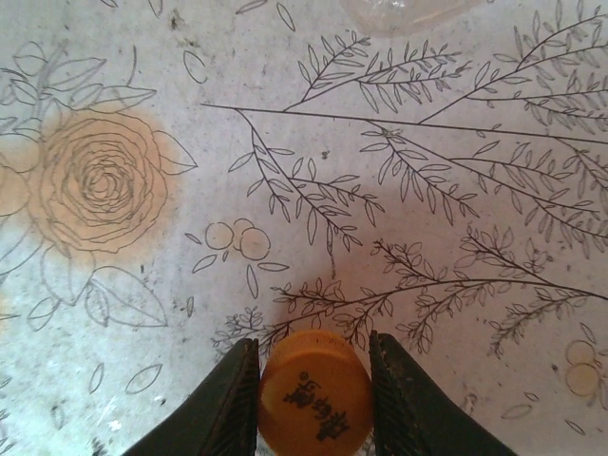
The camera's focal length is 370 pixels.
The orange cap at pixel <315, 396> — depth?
about 9 cm

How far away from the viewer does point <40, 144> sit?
about 11 cm

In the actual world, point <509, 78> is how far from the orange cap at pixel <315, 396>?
about 11 cm

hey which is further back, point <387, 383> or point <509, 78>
point <509, 78>

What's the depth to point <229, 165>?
about 11 cm

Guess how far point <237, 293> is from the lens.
about 11 cm

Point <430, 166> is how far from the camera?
about 11 cm

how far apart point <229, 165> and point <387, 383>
about 7 cm

